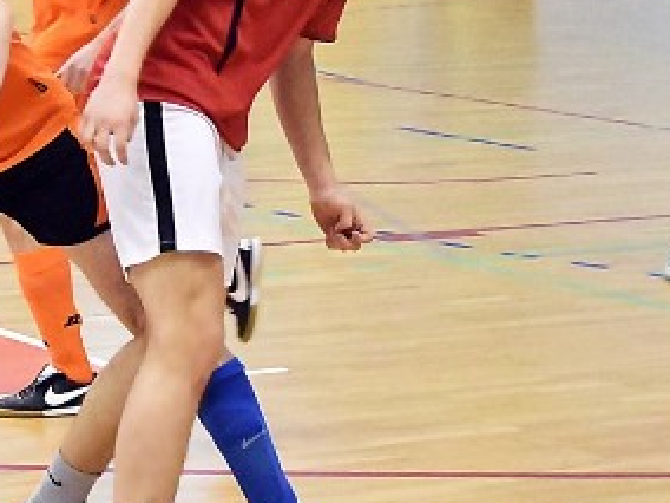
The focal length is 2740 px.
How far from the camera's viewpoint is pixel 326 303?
25.1ft

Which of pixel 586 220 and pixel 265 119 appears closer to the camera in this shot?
pixel 586 220

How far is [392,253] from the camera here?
8.47 m

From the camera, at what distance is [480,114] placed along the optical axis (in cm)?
1211

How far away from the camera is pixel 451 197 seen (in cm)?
968

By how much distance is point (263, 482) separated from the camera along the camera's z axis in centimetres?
472

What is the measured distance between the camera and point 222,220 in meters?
4.41

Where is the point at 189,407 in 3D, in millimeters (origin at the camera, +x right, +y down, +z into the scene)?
(-230, 247, 4340)

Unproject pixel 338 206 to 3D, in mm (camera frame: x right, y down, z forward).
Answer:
(6, -76, 4670)

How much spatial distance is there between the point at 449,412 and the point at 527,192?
3575 millimetres

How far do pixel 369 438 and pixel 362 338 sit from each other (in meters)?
1.14

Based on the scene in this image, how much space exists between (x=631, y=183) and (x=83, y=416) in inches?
212

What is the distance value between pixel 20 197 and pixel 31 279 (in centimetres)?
136

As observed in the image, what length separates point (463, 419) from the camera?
6.21 meters

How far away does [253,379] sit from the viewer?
258 inches

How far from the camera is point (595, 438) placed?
605 centimetres

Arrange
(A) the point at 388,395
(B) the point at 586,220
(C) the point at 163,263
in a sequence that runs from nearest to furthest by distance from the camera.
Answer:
1. (C) the point at 163,263
2. (A) the point at 388,395
3. (B) the point at 586,220

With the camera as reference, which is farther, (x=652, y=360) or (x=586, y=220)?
(x=586, y=220)

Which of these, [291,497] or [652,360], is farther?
[652,360]

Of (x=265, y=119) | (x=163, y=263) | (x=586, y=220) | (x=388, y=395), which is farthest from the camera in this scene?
(x=265, y=119)

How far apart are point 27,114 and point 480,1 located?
13.4m

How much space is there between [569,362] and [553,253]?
1.64m

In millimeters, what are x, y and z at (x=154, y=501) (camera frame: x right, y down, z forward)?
(-285, 395, 4328)
